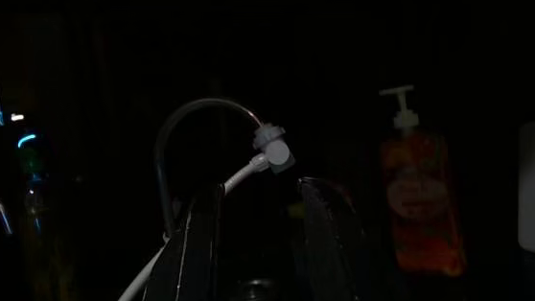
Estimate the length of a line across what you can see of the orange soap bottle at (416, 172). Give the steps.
Actual span ≈ 26.3 cm
Edges: (402, 86), (432, 271)
Span in pixels = sqrt((432 - 402)^2 + (271 - 86)^2) = 187 px
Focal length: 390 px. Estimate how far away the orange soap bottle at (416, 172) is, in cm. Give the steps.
Distance = focal length * actual span / span in pixels = 390 * 26.3 / 187 = 54.9 cm
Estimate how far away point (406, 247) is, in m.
0.55
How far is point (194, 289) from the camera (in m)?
0.07
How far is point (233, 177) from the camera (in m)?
0.47
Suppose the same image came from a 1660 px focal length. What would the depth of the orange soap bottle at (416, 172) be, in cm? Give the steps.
Distance = focal length * actual span / span in pixels = 1660 * 26.3 / 187 = 233.5 cm
